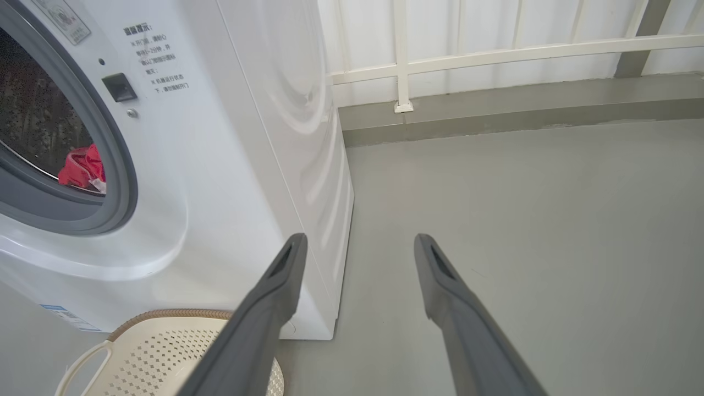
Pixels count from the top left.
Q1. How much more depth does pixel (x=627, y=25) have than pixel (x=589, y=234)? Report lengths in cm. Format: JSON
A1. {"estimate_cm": 32}

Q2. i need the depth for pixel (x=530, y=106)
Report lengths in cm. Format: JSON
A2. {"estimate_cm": 100}

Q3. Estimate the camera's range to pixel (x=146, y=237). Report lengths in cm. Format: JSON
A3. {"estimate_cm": 37}

